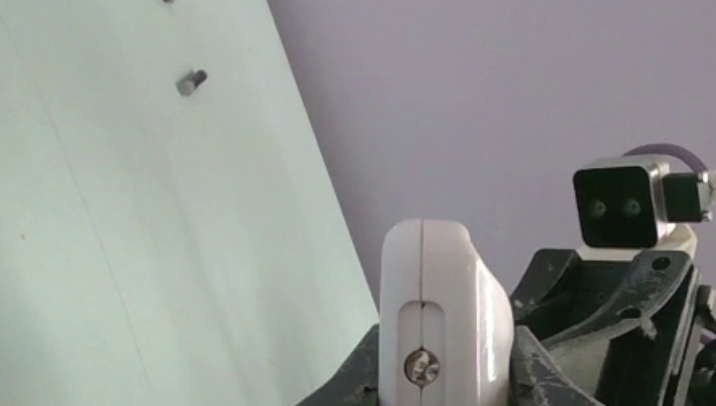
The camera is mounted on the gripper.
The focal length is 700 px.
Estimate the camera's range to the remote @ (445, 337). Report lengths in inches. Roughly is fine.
4 in

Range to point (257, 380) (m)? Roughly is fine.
0.52 m

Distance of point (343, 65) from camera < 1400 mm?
yes

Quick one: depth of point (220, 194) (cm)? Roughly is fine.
58 cm

